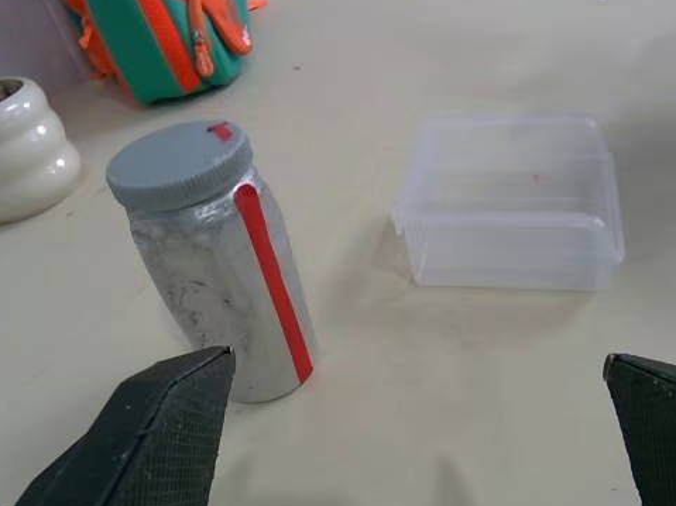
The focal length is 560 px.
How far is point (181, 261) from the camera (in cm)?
18.2
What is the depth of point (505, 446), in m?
0.207
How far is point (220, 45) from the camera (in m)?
0.502
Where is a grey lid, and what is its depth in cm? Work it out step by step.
Location: (182, 164)
Edge pixels: (111, 189), (249, 143)
Span in the image = √((249 - 111)² + (189 - 143)²) = 145 px
Real span ≈ 4.5 cm
Depth = focal length × real span / span in the image = 560 × 4.5 / 145 = 17.4 cm
